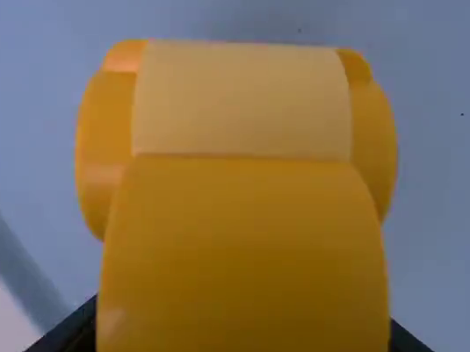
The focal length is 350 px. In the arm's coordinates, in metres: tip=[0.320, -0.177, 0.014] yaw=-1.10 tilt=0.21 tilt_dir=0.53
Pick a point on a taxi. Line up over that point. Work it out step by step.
Taxi: pixel (243, 272)
Going straight down, the gripper lands at: (231, 237)
Error right in the image ≈ 0.002 m
Error up in the image ≈ 0.029 m (as if seen from straight overhead; perspective puts the point's pixel below the landing spot)
Image right, in the arm's axes = (cos(yaw), sin(yaw)) = (cos(-1.10), sin(-1.10)) = (0.454, -0.891)
Image up, in the arm's axes = (-sin(yaw), cos(yaw)) = (0.891, 0.454)
Move = error right × image right + error up × image up = 0.002 × (0.454, -0.891) + 0.029 × (0.891, 0.454) = (0.027, 0.011) m
Goal = tip + move = (0.320, -0.177) + (0.027, 0.011) = (0.347, -0.166) m
Length of the move = √(0.027² + 0.011²) = 0.029 m
Lined up to begin with (within 0.02 m)? 0.029 ≥ 0.02, so no
